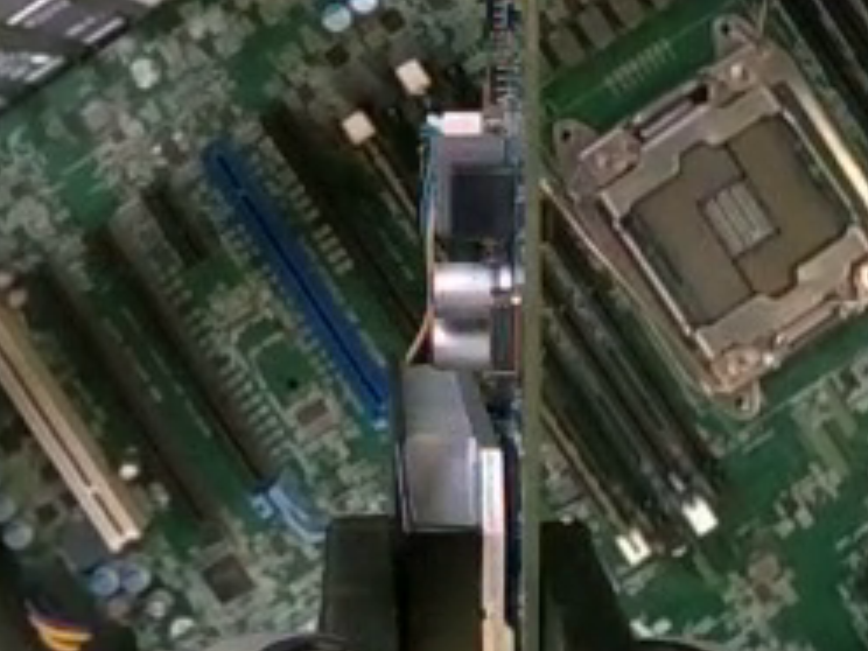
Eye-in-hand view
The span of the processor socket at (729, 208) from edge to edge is 7.7cm.
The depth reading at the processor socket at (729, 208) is 39.9cm.
